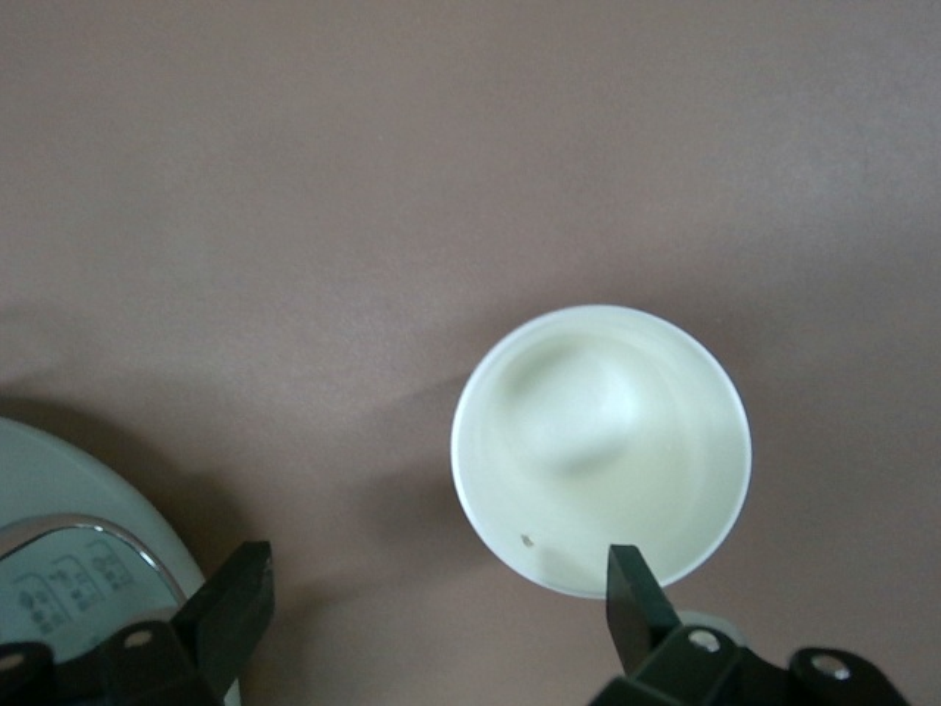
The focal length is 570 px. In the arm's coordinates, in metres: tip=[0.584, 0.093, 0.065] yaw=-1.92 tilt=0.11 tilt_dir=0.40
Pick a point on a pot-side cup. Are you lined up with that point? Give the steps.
Pot-side cup: at (602, 449)
Where the gripper would land: (463, 510)
Gap right in the image ≈ 0.055 m
Gap up in the image ≈ 0.027 m
Image right, in the arm's axes = (cos(yaw), sin(yaw)) = (cos(-1.92), sin(-1.92)) = (-0.342, -0.940)
Image up, in the arm's axes = (-sin(yaw), cos(yaw)) = (0.940, -0.342)
Move = gap right * image right + gap up * image up = 0.055 * (-0.342, -0.940) + 0.027 * (0.940, -0.342) = (0.007, -0.061) m
Target = tip + move = (0.584, 0.093) + (0.007, -0.061) = (0.591, 0.032) m
Length of the move = sqrt(0.007^2 + (-0.061)^2) = 0.061 m
Lined up (within 0.02 m)? 0.061 >= 0.02, so no
